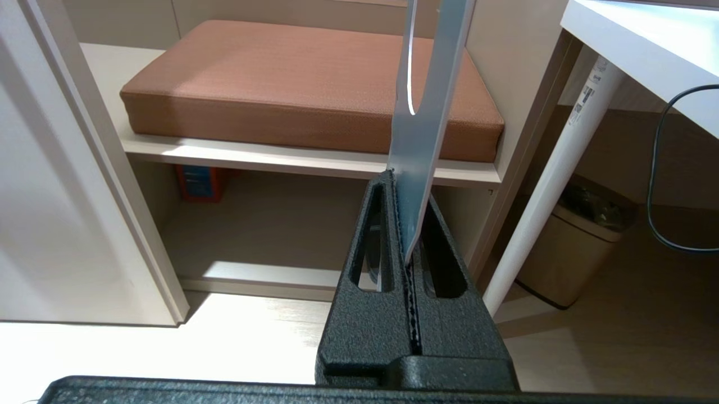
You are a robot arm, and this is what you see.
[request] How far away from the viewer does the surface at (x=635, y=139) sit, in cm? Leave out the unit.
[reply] 108.8
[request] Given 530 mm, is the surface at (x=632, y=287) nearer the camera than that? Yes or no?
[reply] no
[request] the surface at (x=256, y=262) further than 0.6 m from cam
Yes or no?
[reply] yes
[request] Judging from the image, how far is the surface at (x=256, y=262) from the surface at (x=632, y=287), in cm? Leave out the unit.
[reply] 103.9
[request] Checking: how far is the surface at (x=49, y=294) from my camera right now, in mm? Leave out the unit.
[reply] 752
